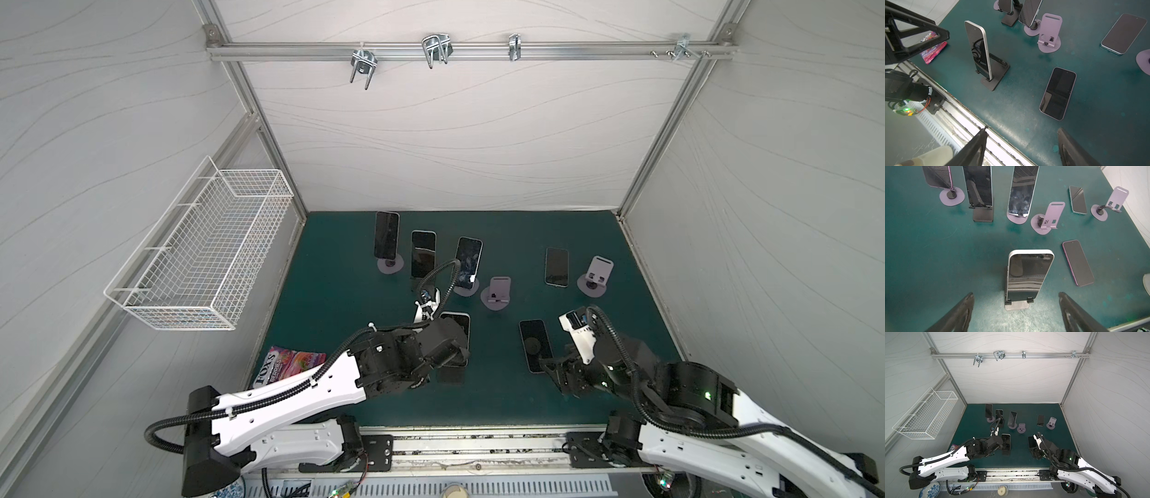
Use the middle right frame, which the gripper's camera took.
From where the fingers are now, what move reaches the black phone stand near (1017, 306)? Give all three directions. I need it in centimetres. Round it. Right 1 cm, down 17 cm, forward 10 cm.
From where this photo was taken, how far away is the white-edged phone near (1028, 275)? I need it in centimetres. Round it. 17 cm.
